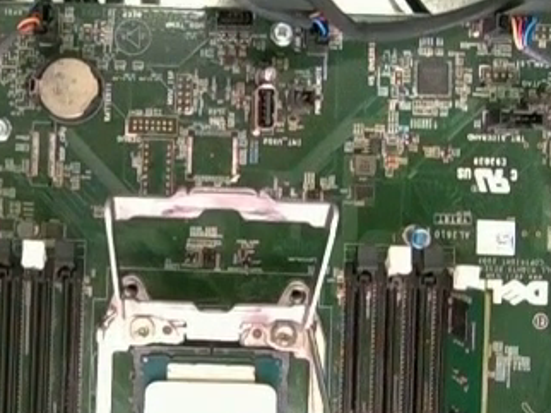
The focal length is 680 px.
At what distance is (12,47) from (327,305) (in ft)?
0.451

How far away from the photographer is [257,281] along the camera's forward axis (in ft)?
0.756

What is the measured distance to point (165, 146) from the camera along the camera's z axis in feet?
0.741

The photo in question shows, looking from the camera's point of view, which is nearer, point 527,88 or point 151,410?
point 151,410

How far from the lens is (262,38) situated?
0.752 feet

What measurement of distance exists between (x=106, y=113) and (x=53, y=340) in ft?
0.255

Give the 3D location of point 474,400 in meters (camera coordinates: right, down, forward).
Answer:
(0.058, 0.056, 0.210)

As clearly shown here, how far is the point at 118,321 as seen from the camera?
0.731ft

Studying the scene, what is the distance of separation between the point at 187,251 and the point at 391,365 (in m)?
0.077

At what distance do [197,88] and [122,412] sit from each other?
111mm

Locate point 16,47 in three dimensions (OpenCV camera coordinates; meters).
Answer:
(-0.088, -0.054, 0.220)

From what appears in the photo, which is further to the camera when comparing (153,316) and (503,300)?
(503,300)

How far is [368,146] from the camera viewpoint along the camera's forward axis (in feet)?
0.768

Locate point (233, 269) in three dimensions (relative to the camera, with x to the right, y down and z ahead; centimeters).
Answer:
(-1.4, 2.1, 23.0)

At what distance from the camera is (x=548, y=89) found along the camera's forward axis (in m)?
0.241

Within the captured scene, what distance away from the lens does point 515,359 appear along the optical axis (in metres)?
0.241

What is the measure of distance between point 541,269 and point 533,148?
4.1 cm

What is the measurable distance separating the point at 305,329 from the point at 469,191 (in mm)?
73

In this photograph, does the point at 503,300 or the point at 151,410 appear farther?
the point at 503,300

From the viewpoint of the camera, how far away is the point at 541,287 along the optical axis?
241 millimetres

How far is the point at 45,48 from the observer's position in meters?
0.221
